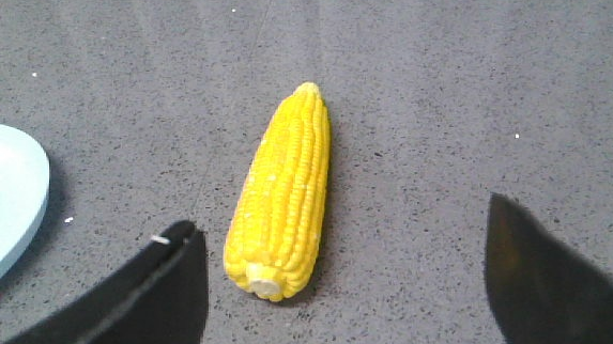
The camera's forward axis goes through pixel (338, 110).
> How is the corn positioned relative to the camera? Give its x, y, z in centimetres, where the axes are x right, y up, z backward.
(-3.4, -6.5, -27.6)
